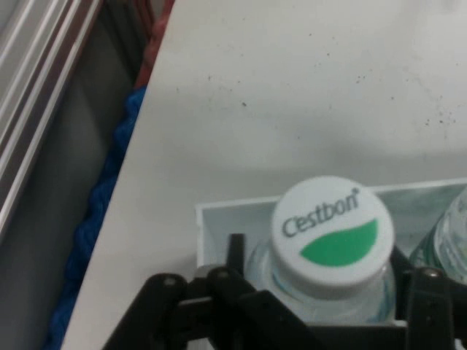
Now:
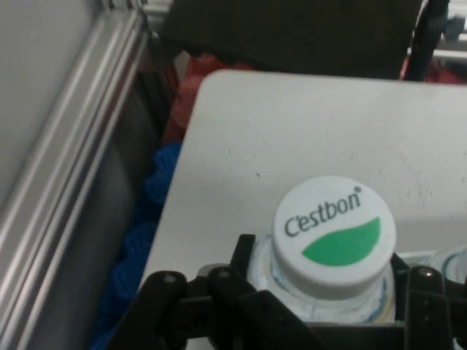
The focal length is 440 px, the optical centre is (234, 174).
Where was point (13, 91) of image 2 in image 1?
out of view
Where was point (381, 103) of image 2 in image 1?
[393, 19]
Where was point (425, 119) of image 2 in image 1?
[446, 36]
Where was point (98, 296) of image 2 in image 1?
[63, 257]
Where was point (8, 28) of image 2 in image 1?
out of view
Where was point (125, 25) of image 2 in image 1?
out of view
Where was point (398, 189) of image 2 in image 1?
[415, 118]
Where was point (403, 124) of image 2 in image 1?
[419, 42]
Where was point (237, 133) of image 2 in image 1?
[219, 56]
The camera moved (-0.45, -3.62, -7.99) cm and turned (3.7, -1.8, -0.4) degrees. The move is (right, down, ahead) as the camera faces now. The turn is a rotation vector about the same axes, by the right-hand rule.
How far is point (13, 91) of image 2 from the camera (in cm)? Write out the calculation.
Same point in image 1: out of view, so can't triangulate
Estimated depth ~ 47.1 cm
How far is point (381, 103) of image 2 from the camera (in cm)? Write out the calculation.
Same point in image 1: (393, 19)
Lens distortion: small
Corrected for the turn = (393, 19) rotated by (-3.7, 1.8, 0.4) degrees = (406, 50)
Shift in y = 50 - 103 = -53 px
Pixels from centre = 50 - 174 = -124 px
Depth = (focal length * move down - pixels from centre * move ahead) / shift = (440 * (-3.62) - (-124) * (-7.99)) / (-53) = (-1592.8 - 990.76) / (-53) = -2583.56 / (-53) = 48.7 cm
